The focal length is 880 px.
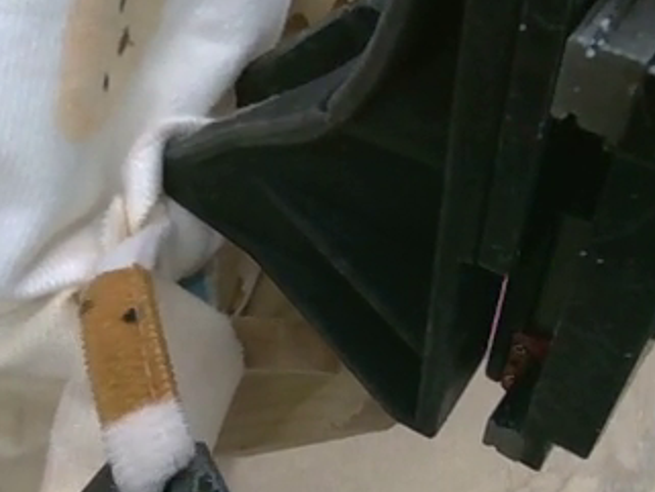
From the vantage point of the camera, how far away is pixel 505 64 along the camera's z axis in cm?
9.5

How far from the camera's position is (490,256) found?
0.12 m

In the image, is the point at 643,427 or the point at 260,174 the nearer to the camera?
the point at 260,174

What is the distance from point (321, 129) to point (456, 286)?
3.4 centimetres

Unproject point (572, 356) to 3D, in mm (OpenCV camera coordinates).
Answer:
(31, 14, 117)

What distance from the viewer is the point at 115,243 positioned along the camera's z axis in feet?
0.55

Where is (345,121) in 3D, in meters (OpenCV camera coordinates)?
(0.002, -0.018, 0.135)

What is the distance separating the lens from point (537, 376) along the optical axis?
0.438 ft

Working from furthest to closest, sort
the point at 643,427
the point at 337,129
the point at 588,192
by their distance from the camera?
the point at 643,427 > the point at 337,129 > the point at 588,192

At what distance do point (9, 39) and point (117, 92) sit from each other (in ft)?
0.08

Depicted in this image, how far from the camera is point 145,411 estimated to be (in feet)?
0.40

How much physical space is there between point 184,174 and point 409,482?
0.21 meters

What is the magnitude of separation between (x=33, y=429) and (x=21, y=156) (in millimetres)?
76

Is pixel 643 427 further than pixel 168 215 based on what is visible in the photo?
Yes

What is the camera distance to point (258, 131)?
0.15 meters

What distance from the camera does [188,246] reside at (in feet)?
0.63

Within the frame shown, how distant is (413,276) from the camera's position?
0.15 metres
